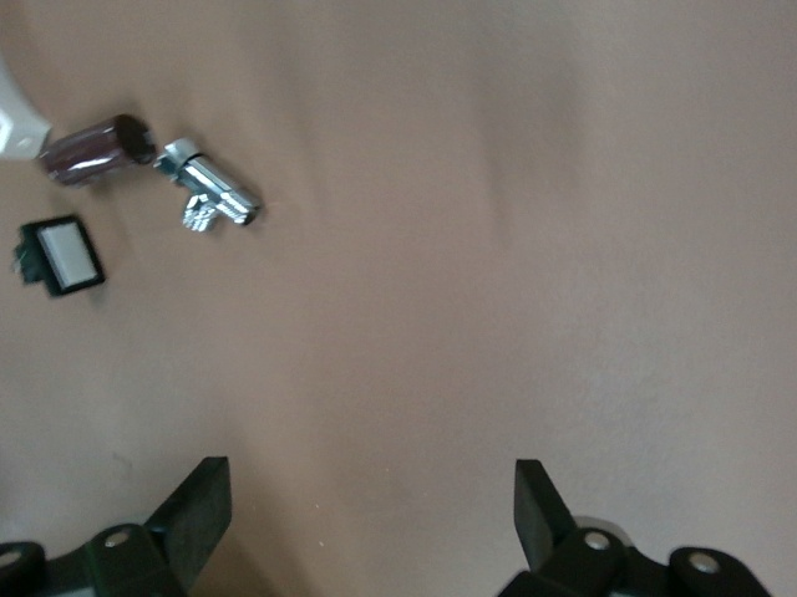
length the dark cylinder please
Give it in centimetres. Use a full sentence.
End to end, the dark cylinder spans about 6.6cm.
